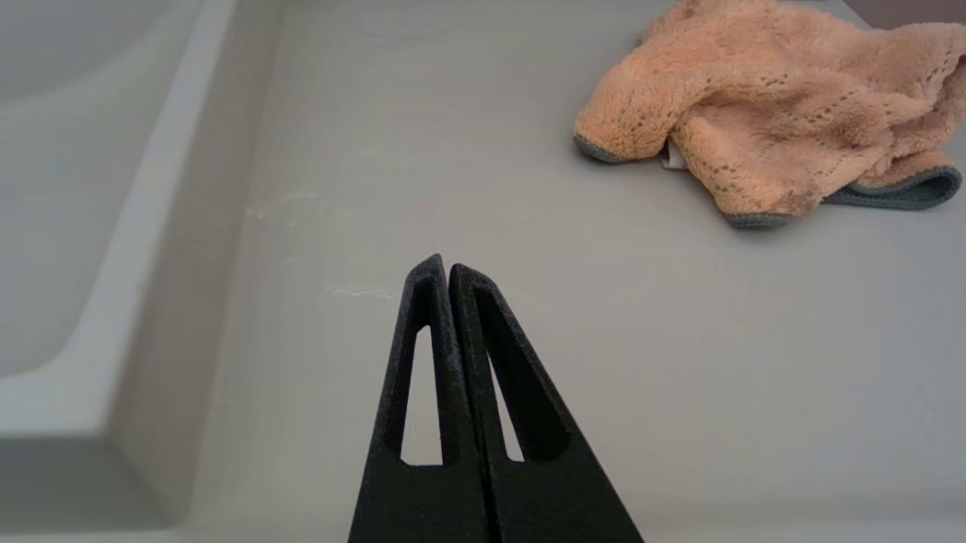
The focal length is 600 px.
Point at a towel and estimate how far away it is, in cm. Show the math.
Position in the image: (774, 108)
Opposite edges: (597, 87), (946, 140)
Size in the image = sqrt((946 - 597)**2 + (140 - 87)**2) = 353 px
Physical size ~ 15.2 cm
Depth = focal length * physical size / size in the image = 600 * 15.2 / 353 = 25.8 cm
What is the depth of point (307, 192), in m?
0.26
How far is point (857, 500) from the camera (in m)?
0.18
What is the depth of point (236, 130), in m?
0.26
